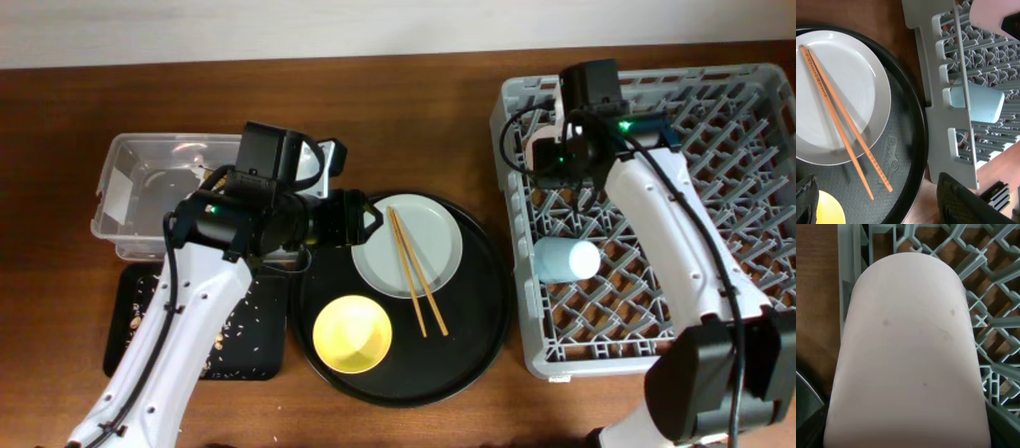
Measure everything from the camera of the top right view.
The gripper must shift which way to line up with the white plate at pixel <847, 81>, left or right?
Left
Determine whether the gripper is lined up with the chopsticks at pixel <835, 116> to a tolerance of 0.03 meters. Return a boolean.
False
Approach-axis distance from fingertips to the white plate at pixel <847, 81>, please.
0.23 meters
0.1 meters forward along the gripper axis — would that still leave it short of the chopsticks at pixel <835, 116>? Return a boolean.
True
